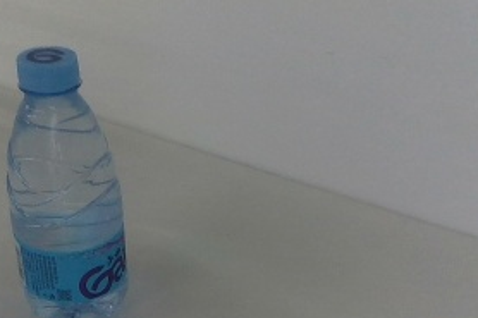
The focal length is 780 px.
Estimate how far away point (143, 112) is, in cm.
69.2
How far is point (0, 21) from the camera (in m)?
0.731
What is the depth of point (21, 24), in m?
0.719
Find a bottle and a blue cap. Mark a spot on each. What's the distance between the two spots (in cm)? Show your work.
Bottle: pixel (62, 179), depth ≈ 41.4 cm
Blue cap: pixel (47, 64), depth ≈ 38.8 cm
Difference across the image ≈ 5.5 cm
Depth difference = 41.4 - 38.8 = 2.6 cm
Total distance = √(difference across the image² + depth difference²) = √(5.5² + 2.6²) = 6.1 cm
